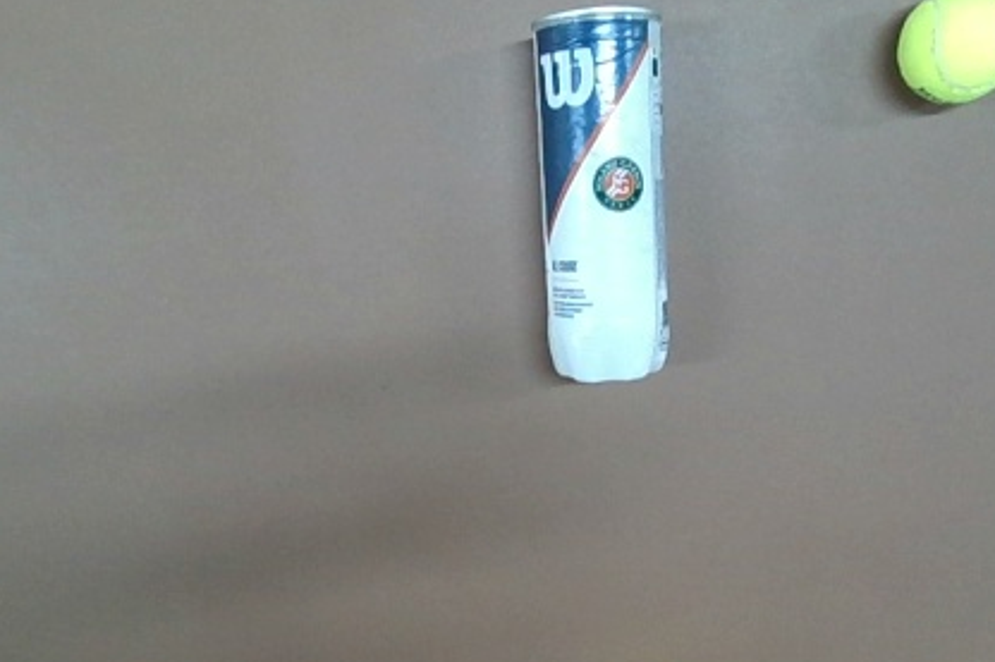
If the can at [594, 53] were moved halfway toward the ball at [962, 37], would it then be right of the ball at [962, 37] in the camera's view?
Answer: No.
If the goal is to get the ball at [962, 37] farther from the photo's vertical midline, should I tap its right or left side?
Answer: Left.
